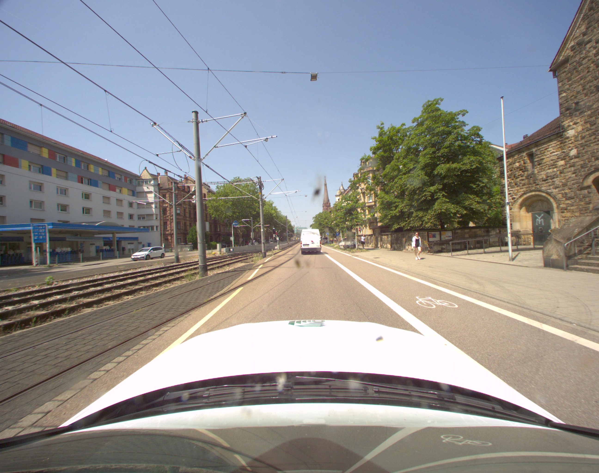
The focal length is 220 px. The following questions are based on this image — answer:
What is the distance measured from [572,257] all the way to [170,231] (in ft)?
210

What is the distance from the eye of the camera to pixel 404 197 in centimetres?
2049

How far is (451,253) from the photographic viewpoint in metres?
15.3

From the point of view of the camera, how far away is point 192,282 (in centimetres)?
867

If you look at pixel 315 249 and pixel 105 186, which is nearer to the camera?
pixel 315 249

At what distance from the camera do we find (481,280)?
7.23 metres

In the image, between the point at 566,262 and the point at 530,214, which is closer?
the point at 566,262

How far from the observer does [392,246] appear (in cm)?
2294

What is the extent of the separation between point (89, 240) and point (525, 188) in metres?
52.0

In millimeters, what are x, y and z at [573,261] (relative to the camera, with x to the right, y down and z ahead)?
(9435, 919, 7855)

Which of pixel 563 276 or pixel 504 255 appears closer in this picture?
pixel 563 276

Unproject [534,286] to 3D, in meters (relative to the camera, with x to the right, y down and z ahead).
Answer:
(6.19, 1.36, 6.01)

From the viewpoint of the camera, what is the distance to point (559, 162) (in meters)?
13.3

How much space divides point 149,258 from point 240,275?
82.8 feet

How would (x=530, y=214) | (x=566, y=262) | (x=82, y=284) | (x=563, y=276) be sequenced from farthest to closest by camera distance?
(x=530, y=214), (x=82, y=284), (x=566, y=262), (x=563, y=276)

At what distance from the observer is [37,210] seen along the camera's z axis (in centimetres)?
3421

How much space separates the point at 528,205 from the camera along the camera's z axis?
1561 centimetres

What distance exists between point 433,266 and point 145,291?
12247mm

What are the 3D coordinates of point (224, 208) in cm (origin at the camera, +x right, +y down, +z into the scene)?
(-2160, -717, 6158)

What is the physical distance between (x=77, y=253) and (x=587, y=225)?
5896cm

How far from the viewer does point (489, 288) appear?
6129 millimetres

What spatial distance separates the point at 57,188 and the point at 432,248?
182 ft

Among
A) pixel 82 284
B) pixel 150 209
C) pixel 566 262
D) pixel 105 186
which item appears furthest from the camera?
pixel 150 209
